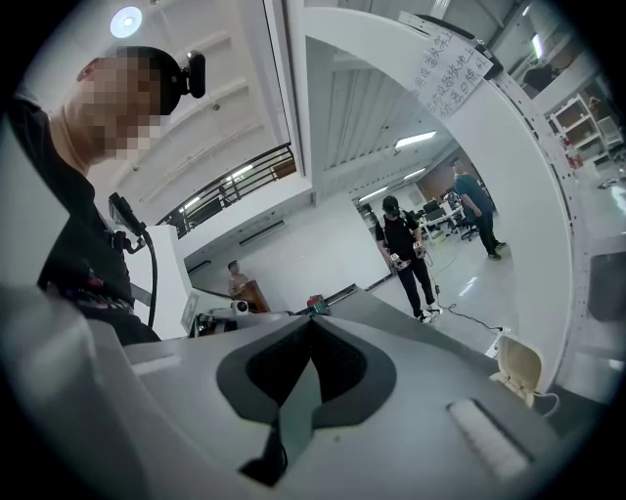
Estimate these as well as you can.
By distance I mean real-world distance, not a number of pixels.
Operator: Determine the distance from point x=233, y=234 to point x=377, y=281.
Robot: Somewhere around 3.82m.
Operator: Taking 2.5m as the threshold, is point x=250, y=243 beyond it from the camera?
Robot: Yes.
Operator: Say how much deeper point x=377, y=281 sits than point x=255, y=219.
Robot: 0.84m behind.
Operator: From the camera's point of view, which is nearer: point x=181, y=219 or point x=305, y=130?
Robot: Point x=305, y=130, I think.
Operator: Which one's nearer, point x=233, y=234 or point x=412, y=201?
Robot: Going with point x=233, y=234.
